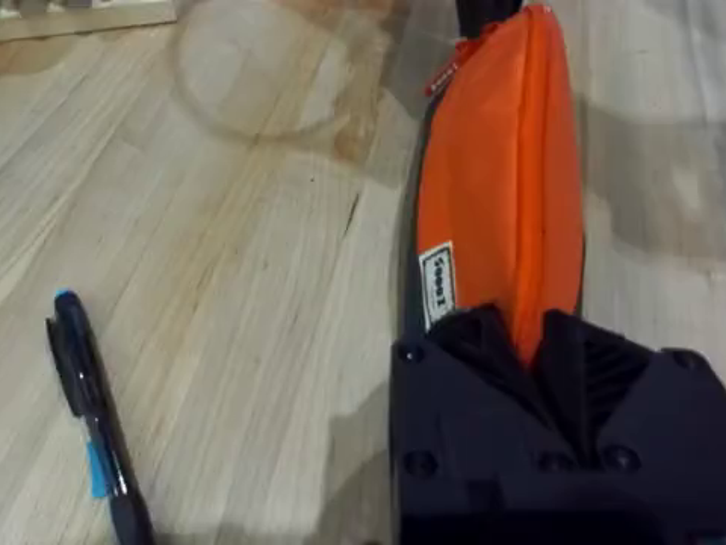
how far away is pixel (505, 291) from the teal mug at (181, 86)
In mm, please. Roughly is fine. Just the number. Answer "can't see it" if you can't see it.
can't see it
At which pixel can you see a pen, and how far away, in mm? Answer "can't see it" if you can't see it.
(91, 420), 222 millimeters
